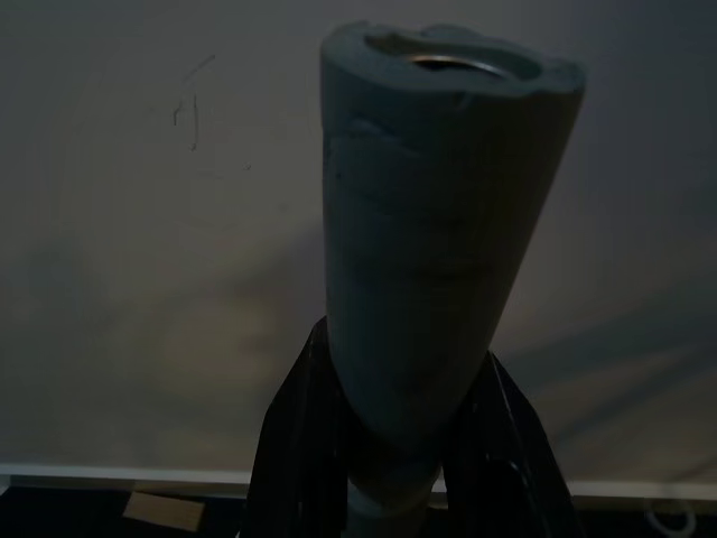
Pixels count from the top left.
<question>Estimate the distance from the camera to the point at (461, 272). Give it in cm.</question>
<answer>5.6 centimetres</answer>
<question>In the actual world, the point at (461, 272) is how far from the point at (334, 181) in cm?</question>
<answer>1.9 centimetres</answer>
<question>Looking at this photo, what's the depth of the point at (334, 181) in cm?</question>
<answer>5.5 centimetres</answer>
